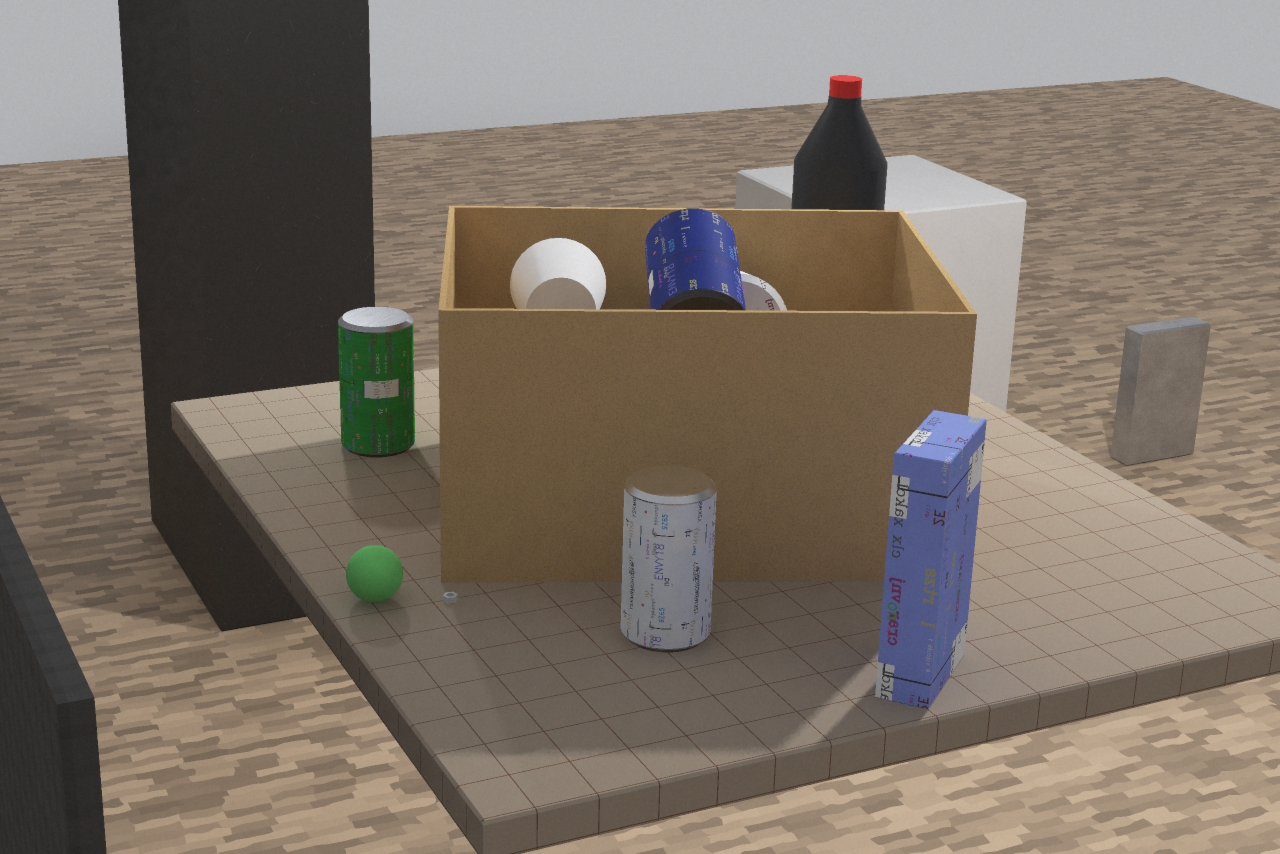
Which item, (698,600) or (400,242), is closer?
(698,600)

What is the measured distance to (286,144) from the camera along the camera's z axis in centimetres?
291.7

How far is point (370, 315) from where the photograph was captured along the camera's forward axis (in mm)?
1774

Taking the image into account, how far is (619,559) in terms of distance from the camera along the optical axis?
1.55 meters

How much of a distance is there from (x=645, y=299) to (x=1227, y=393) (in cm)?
281.5

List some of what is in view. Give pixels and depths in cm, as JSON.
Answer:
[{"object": "can", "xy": [668, 558], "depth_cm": 142.1}, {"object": "cup", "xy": [558, 277], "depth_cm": 162.2}]

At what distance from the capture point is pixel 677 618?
143.8 centimetres

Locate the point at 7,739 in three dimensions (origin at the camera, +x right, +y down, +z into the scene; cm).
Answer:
(-41.1, 20.3, 130.7)

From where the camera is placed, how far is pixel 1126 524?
1.69 m

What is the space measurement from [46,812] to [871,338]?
0.68 meters

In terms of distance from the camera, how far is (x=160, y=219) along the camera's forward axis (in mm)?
3131

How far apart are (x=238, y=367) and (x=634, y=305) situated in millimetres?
1348

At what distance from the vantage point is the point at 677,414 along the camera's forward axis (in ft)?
4.96

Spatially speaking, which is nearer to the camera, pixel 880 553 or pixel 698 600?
pixel 698 600

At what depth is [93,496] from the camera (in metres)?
3.62

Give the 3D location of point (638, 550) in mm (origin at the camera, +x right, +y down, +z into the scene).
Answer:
(-1, 88, 1428)

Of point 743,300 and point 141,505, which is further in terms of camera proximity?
point 141,505

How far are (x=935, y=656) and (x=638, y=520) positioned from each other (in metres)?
0.23
